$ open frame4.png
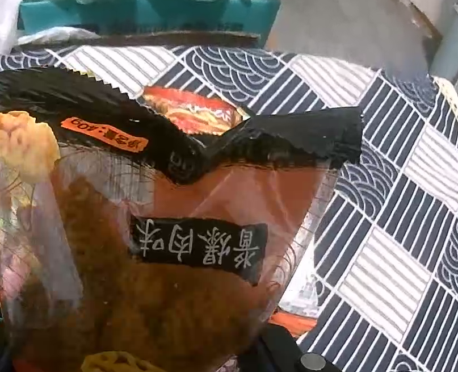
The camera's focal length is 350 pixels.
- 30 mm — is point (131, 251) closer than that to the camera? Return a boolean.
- false
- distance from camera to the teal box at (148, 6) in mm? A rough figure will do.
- 385 mm
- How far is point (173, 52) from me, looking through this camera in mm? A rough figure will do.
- 299 mm
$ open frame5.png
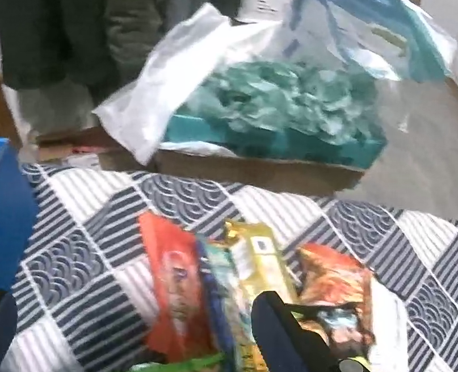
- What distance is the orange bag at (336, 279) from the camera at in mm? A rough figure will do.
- 301 mm
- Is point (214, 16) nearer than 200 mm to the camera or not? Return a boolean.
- false
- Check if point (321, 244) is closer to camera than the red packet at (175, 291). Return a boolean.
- false
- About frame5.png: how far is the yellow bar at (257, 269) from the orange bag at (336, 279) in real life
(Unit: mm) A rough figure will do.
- 78 mm
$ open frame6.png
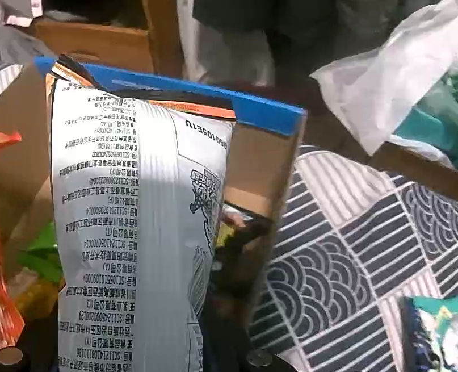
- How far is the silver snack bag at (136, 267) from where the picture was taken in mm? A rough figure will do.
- 83 mm
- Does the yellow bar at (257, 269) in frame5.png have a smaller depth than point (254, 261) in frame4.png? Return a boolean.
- false
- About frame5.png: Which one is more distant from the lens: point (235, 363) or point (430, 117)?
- point (430, 117)
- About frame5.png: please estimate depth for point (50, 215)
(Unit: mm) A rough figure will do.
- 339 mm
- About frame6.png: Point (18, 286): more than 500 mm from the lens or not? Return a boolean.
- false
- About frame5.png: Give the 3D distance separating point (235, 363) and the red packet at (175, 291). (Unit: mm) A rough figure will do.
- 74 mm
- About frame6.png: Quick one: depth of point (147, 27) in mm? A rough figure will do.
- 686 mm
